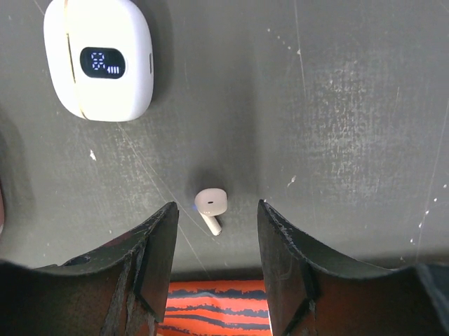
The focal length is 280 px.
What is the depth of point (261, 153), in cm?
14.7
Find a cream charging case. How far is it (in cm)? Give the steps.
Pixel: (99, 48)
Edge pixels: (48, 60), (152, 60)
Apparent size = 152 - 48 = 104 px
True size ~ 4.4 cm
Distance = focal length * true size / apparent size = 280 * 4.4 / 104 = 11.8 cm
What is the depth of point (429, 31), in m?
0.119
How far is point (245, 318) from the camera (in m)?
0.167
